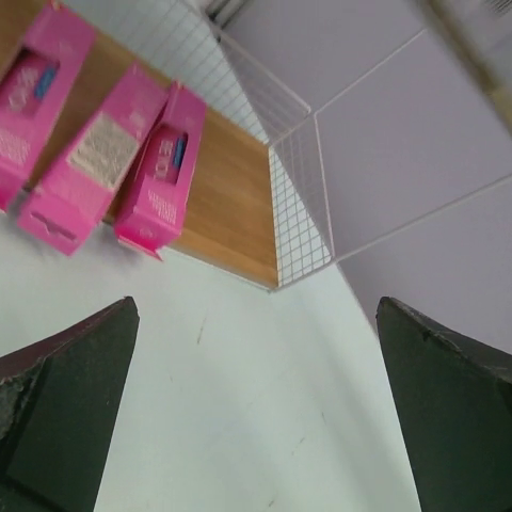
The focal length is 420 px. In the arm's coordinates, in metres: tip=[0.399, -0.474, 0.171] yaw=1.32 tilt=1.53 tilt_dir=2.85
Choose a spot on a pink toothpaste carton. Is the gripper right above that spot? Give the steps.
Pink toothpaste carton: pixel (150, 221)
Going straight down, the gripper lands at: (68, 404)
Error right in the picture ~ 0.007 m
Error up in the picture ~ 0.116 m
Picture right, in the arm's axes = (cos(yaw), sin(yaw)) = (cos(1.32), sin(1.32)) = (0.248, 0.969)
Picture up, in the arm's axes = (-sin(yaw), cos(yaw)) = (-0.969, 0.248)
Move = error right * picture right + error up * picture up = 0.007 * (0.248, 0.969) + 0.116 * (-0.969, 0.248) = (-0.111, 0.036) m
New position = tip + move = (0.399, -0.474) + (-0.111, 0.036) = (0.288, -0.438) m
Length of the move = sqrt((-0.111)**2 + 0.036**2) = 0.117 m
Lined up (within 0.02 m)? 0.117 >= 0.02, so no
